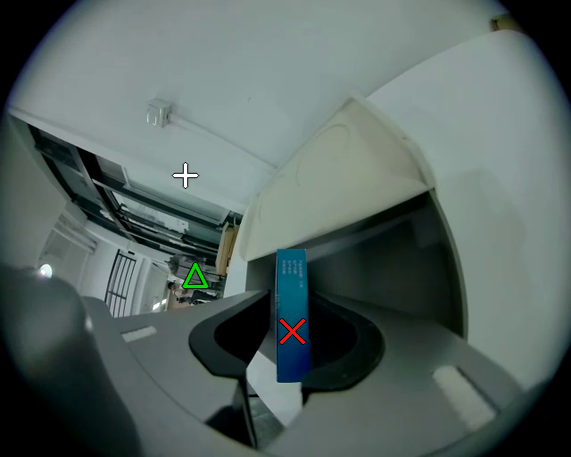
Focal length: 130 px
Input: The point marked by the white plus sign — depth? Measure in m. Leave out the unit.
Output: 0.521
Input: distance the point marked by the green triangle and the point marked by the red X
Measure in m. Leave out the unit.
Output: 3.197
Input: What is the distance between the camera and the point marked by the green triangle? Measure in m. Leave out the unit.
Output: 2.446
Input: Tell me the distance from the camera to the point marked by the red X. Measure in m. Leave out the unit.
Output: 0.081
